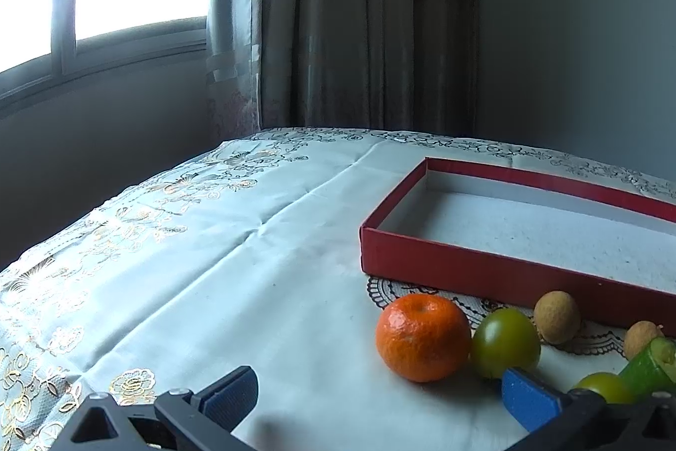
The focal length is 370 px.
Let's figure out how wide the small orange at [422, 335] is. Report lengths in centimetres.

~4.4 cm

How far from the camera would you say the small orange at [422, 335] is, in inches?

~6.3 in

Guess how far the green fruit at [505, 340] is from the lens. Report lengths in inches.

~6.3 in

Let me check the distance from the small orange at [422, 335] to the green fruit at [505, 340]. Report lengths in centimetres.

~3.9 cm

